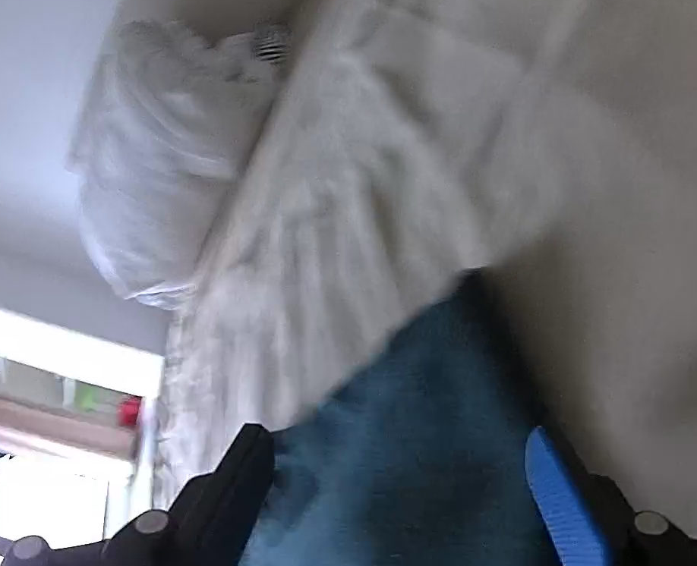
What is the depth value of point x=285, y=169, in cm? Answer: I'd estimate 63.9 cm.
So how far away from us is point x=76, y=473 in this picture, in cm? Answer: It's about 218.8 cm away.
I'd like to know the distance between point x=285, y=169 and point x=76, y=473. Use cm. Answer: My estimate is 247.8 cm.
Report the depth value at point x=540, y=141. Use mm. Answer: Estimated at 181 mm.
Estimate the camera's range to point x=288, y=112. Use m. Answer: Approximately 0.794 m.
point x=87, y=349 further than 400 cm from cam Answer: No.
